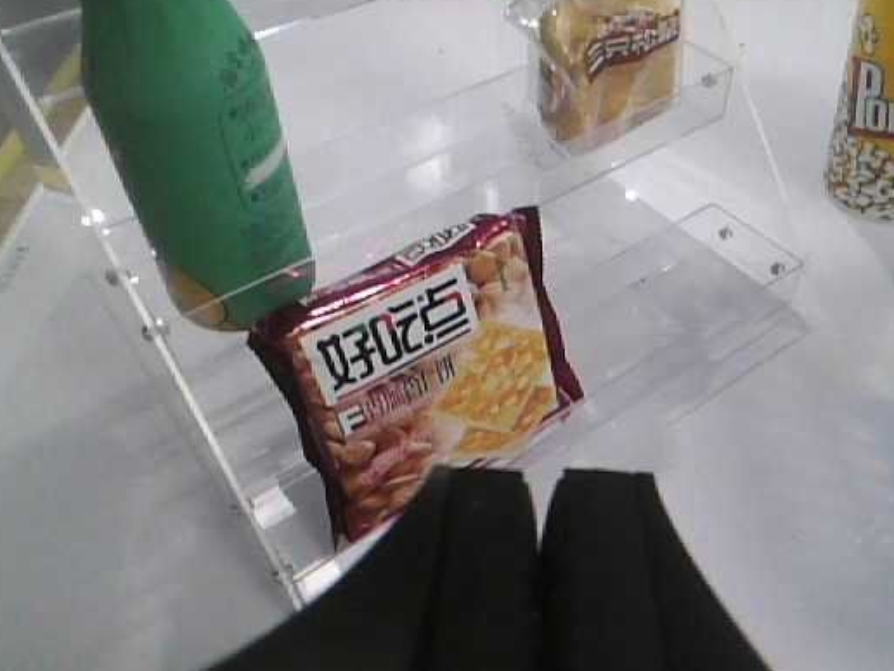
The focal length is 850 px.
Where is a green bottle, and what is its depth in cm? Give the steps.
Pixel: (179, 91)
Opposite edges: (113, 155), (275, 112)
Apparent size = √((275 − 113)² + (155 − 112)²) = 168 px
Actual size ≈ 6.2 cm
Depth = focal length × actual size ÷ apparent size = 850 × 6.2 ÷ 168 = 31.4 cm
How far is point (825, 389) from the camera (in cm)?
49.4
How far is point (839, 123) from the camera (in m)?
0.58
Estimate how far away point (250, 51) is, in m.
0.32
